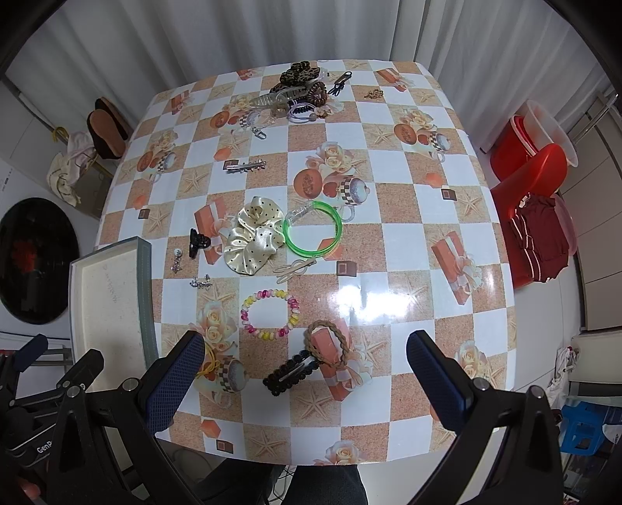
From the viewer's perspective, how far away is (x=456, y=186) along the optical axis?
12.27 inches

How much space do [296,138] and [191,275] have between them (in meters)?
0.271

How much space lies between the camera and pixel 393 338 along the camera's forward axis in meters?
0.273

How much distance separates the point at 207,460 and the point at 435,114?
136.0 cm

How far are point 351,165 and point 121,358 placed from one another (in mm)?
478

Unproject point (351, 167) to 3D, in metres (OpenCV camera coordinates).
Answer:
(0.069, -0.147, 0.334)

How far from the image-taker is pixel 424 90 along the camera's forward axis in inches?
14.48

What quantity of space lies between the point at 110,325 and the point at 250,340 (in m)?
0.258

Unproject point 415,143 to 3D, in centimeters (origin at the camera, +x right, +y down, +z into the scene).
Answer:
(18.8, -20.8, 33.9)

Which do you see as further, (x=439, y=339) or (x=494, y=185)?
(x=494, y=185)

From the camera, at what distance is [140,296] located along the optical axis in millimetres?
281

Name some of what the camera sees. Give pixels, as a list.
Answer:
- stool (537,167)

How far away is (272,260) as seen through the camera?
0.309m

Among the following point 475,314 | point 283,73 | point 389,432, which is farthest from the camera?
point 283,73

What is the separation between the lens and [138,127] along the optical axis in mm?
413

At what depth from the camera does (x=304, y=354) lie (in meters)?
0.270

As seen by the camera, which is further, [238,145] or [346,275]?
[238,145]

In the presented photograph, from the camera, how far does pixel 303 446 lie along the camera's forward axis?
24.4 cm
